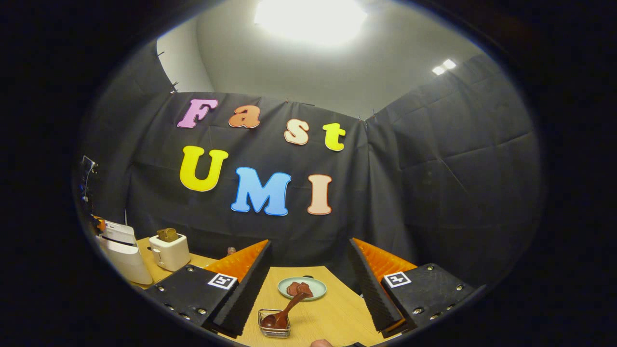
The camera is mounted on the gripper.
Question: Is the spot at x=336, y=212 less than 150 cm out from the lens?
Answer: Yes

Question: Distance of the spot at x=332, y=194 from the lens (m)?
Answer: Around 1.009 m.

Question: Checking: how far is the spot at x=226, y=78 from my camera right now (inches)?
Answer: Approximately 72.9 in.

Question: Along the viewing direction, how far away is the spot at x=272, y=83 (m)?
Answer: The spot at x=272, y=83 sits about 1.998 m away.

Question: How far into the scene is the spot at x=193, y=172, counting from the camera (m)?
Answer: Maybe 0.785 m.

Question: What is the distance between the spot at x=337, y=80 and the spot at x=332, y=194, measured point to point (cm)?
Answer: 182.9 cm or so.

